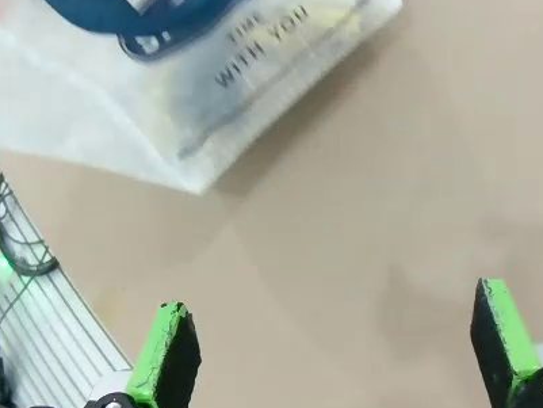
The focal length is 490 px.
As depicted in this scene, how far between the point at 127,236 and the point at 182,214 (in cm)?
6.4

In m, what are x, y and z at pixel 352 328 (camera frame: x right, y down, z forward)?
(0.064, 0.098, 0.376)

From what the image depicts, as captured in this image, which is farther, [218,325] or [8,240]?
[8,240]

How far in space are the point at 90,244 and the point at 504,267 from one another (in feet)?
1.279

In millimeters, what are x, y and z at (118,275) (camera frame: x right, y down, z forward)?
(-150, 71, 464)

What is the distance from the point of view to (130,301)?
1.489 feet

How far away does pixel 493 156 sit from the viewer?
0.358m

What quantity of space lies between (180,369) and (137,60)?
9.32 inches

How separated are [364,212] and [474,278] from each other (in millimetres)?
102

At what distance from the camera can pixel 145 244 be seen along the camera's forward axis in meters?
0.460

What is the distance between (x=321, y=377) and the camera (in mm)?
376

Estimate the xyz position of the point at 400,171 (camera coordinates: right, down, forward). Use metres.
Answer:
(0.103, -0.026, 0.386)

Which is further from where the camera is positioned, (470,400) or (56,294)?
(56,294)

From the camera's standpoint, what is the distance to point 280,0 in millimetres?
319

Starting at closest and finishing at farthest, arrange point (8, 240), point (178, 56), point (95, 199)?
point (178, 56), point (95, 199), point (8, 240)

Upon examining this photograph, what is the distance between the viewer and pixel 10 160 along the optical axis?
562 millimetres

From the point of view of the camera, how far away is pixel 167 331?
0.123 meters

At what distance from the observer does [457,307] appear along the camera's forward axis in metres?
0.348

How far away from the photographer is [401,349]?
358 millimetres

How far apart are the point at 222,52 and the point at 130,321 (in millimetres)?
270

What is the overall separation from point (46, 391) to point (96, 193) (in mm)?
263

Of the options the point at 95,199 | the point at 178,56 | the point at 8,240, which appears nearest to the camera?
the point at 178,56
